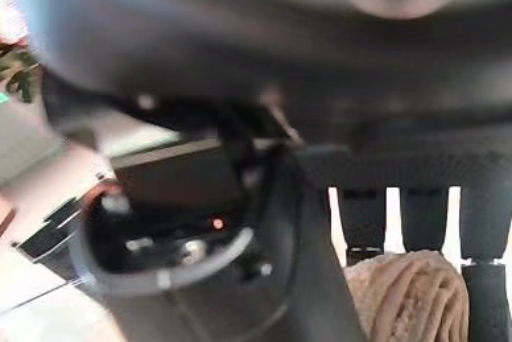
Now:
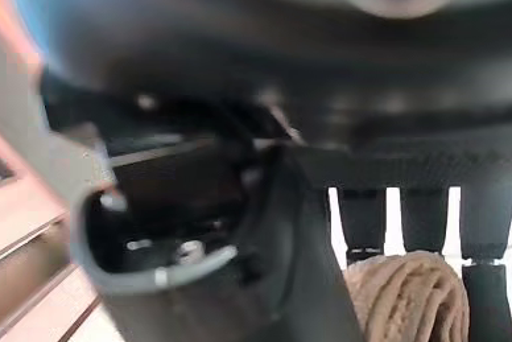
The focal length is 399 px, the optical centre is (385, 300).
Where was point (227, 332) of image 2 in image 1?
on the gripper
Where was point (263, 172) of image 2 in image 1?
on the gripper
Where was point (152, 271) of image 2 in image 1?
on the gripper
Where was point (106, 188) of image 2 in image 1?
on the gripper
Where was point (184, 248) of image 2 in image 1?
on the gripper
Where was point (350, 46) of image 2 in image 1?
on the gripper
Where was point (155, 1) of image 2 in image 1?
on the gripper
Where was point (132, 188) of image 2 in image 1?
on the gripper
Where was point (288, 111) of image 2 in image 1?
on the gripper
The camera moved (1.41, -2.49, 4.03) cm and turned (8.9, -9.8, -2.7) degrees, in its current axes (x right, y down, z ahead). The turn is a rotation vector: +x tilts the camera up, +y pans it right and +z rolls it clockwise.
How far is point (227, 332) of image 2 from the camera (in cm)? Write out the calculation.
In image 1: it moves with the camera, so can't triangulate
Depth by eye ≈ 5.9 cm
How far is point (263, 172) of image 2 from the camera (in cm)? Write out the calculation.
In image 1: it moves with the camera, so can't triangulate
Depth by eye ≈ 5.9 cm
